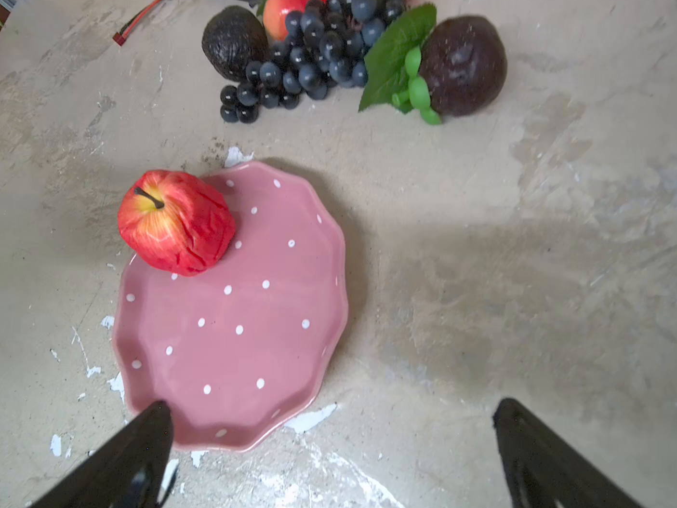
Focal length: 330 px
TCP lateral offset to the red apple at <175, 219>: Left 3.9 inches
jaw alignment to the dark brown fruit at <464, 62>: Right 3.2 inches, then up 3.5 inches
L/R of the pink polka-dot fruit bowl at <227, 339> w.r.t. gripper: Left
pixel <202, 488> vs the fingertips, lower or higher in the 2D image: Lower
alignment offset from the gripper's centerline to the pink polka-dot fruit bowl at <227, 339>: Left 3.1 inches, then down 3.3 inches
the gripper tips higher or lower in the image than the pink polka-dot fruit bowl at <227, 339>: Lower
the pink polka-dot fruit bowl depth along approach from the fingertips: 4.8 inches
